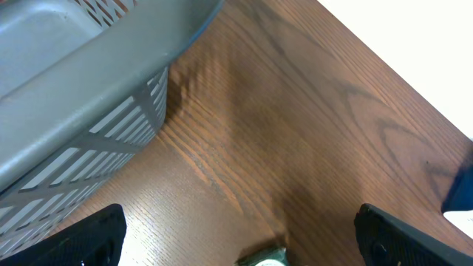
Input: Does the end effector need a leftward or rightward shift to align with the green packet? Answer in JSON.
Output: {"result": "right"}
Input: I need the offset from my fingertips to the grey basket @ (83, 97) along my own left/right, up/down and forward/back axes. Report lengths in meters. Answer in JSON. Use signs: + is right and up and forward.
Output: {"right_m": -0.051, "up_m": 0.048, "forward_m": 0.006}
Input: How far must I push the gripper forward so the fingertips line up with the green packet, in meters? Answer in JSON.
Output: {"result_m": 0.144}
